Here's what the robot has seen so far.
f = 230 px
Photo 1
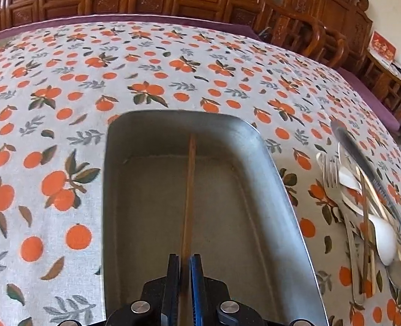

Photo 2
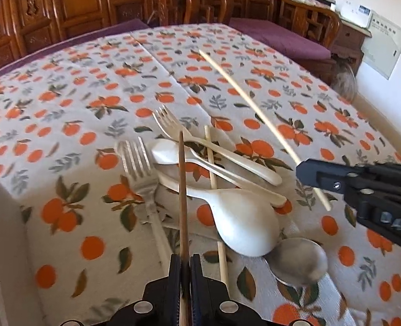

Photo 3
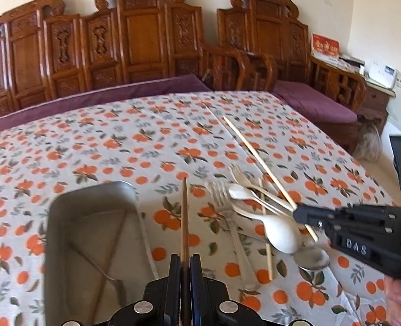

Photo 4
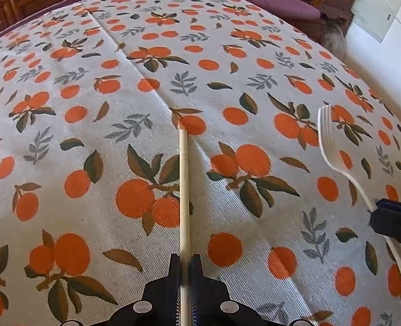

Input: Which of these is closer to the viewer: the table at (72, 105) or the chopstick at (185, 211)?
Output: chopstick
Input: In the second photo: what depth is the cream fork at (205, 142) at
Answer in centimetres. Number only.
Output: 24.1
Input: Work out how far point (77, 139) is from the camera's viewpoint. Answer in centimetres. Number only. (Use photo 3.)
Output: 50.8
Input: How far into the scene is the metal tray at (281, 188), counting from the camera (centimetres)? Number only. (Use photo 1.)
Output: 15.9
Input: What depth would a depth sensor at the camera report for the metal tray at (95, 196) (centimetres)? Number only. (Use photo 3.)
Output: 30.3
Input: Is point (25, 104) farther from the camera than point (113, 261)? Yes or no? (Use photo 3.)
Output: yes
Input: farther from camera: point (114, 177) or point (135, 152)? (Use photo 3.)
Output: point (135, 152)
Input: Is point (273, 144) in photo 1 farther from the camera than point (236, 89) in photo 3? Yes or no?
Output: no
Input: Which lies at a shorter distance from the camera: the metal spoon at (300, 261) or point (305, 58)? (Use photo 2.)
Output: metal spoon at (300, 261)
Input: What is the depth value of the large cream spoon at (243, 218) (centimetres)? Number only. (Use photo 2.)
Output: 16.6
